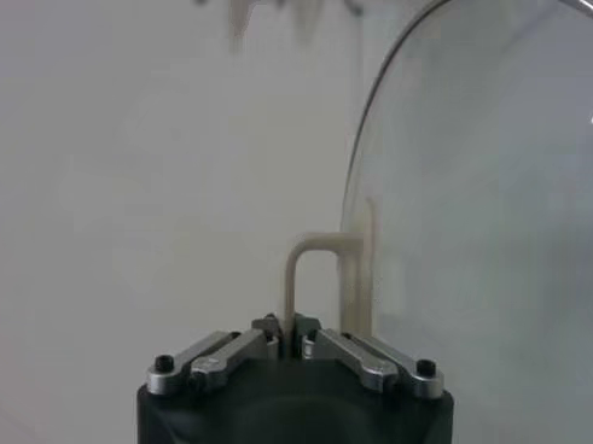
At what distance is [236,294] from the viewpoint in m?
0.57

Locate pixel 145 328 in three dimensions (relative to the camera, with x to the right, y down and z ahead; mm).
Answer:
(-224, 158, 571)

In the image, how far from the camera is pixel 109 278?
0.57 m

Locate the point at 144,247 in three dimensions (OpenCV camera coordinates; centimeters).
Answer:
(-22.5, 3.8, 57.2)

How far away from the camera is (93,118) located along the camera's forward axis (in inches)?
22.05

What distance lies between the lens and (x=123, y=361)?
22.47 inches

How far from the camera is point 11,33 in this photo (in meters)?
0.55

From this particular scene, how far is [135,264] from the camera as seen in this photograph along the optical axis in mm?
569

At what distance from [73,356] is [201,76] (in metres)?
0.46

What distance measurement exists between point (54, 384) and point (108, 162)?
343 millimetres

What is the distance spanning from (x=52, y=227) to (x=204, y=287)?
0.24 meters

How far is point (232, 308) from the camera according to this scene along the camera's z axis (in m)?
0.57

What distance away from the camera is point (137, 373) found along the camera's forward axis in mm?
569

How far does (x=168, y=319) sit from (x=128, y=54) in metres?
0.39

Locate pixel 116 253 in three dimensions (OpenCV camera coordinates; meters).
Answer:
(-0.267, 0.047, 0.569)

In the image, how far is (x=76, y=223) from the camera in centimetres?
56.3

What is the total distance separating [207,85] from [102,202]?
0.23 m

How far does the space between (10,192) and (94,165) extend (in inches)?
5.18
